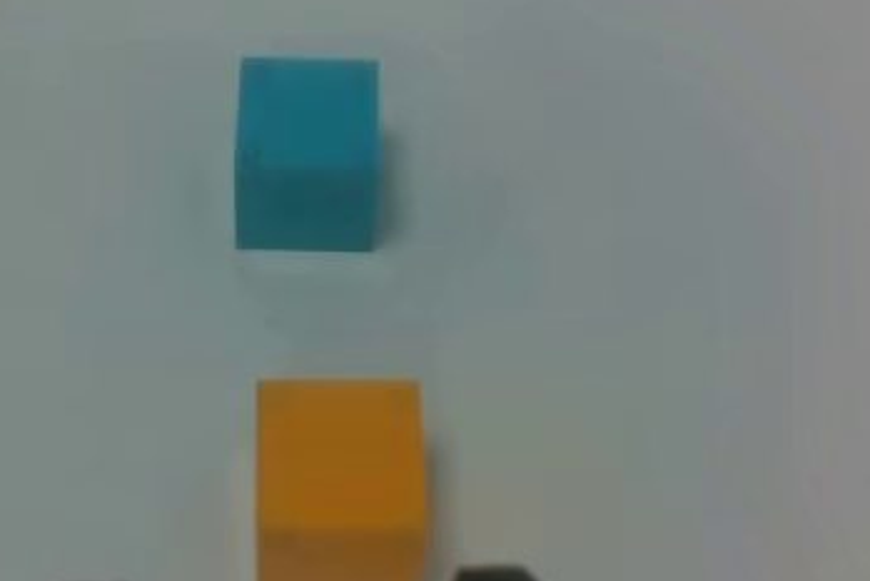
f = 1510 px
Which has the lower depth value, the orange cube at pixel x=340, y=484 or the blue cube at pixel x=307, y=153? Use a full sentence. Of the blue cube at pixel x=307, y=153 and the orange cube at pixel x=340, y=484, the one nearer the lens is the orange cube.
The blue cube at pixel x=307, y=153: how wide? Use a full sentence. The physical width of the blue cube at pixel x=307, y=153 comes out to 40 mm.
